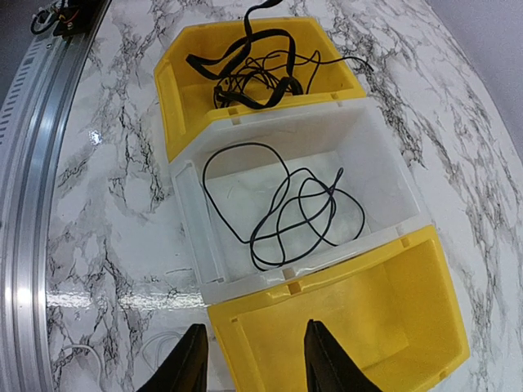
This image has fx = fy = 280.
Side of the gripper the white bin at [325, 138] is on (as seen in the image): right
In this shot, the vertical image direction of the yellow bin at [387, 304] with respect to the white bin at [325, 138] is down.
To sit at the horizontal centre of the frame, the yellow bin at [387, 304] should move left.
